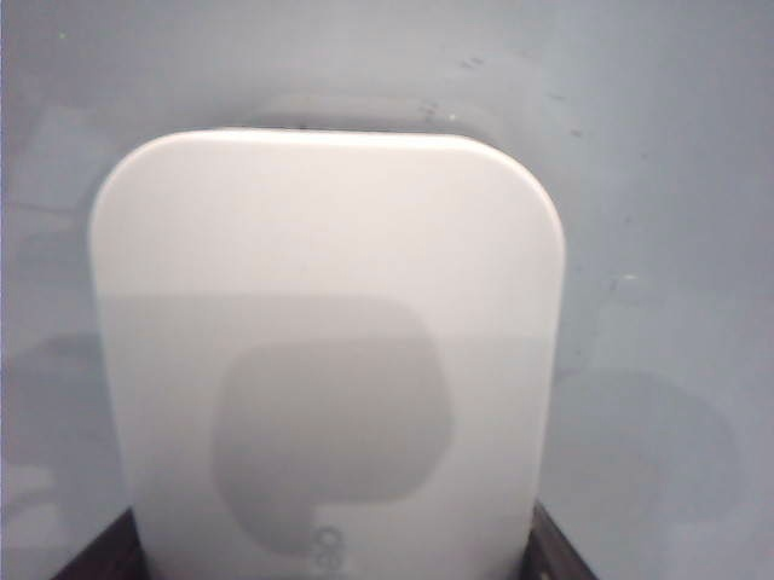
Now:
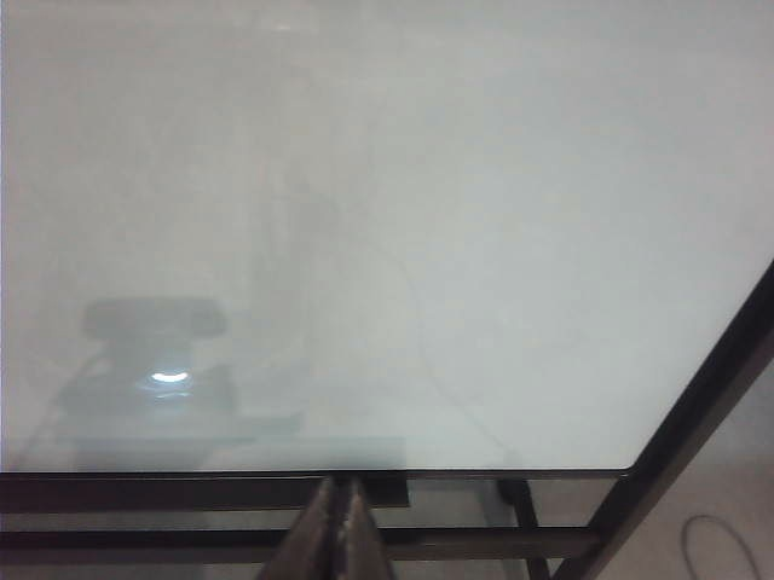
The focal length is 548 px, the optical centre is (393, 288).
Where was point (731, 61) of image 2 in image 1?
out of view
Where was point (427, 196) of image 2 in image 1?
out of view
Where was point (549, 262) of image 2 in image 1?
out of view
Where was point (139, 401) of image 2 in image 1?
out of view
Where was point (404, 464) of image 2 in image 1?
out of view
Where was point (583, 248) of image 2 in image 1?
out of view
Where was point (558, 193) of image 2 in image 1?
out of view
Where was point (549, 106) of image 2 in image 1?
out of view
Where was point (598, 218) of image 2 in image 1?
out of view
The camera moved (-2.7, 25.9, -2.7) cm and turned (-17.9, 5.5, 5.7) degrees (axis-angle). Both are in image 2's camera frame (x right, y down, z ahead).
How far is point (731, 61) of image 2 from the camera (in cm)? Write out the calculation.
Match in image 1: out of view, so can't triangulate
Depth by eye ~ 30.3 cm
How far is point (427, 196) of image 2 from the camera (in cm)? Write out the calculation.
Match in image 1: out of view, so can't triangulate
Depth by eye ~ 33.9 cm
